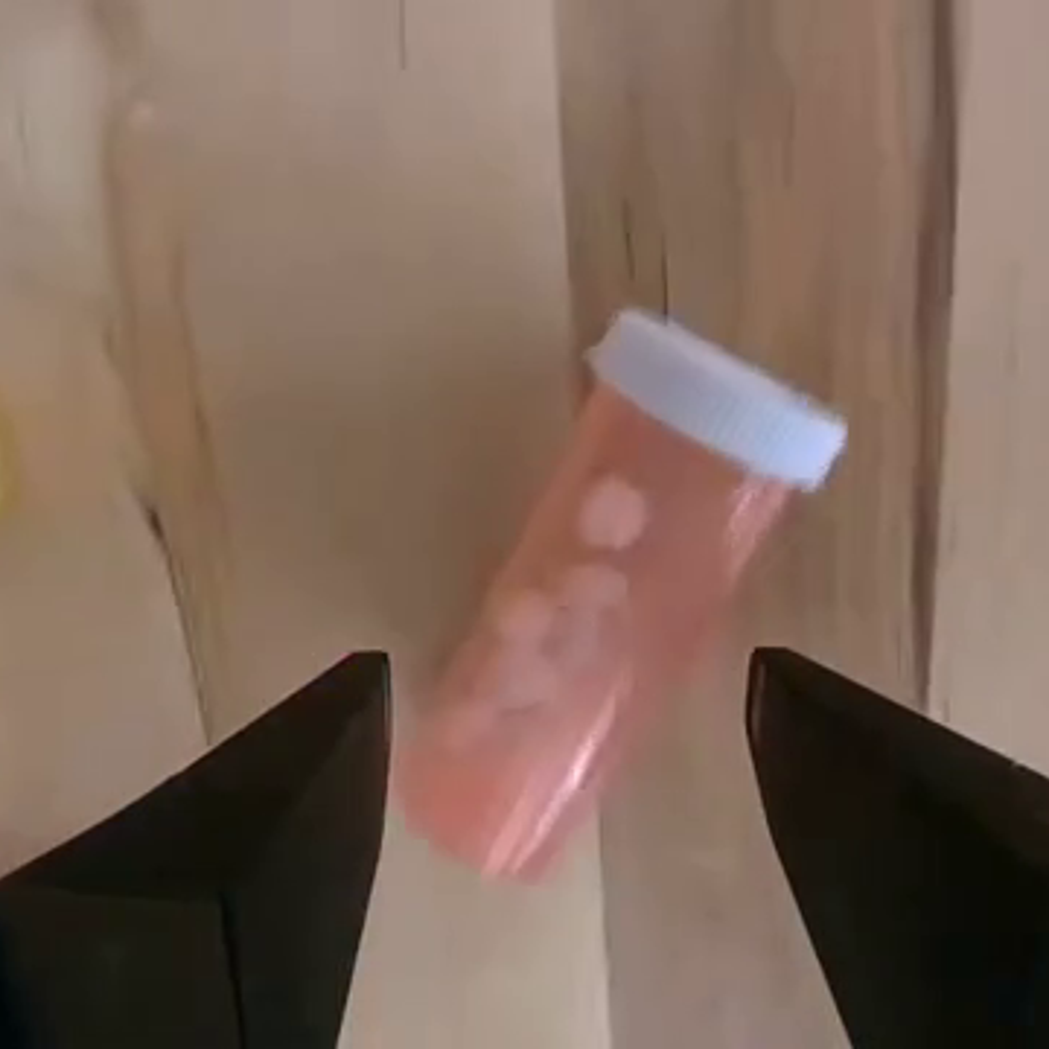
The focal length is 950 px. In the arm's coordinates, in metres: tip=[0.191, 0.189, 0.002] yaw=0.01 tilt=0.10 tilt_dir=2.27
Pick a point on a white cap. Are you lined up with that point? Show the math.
White cap: pixel (718, 400)
Where the gripper would land: (587, 674)
Error right in the image ≈ 0.013 m
Error up in the image ≈ 0.032 m
Image right, in the arm's axes = (cos(yaw), sin(yaw)) = (cos(0.01), sin(0.01)) = (1.000, 0.010)
Image up, in the arm's axes = (-sin(yaw), cos(yaw)) = (-0.010, 1.000)
Move = error right × image right + error up × image up = 0.013 × (1.000, 0.010) + 0.032 × (-0.010, 1.000) = (0.013, 0.032) m
Goal = tip + move = (0.191, 0.189) + (0.013, 0.032) = (0.204, 0.221) m
Distance to move = √(0.013² + 0.032²) = 0.035 m
Lined up (within 0.02 m)? 0.035 ≥ 0.02, so no
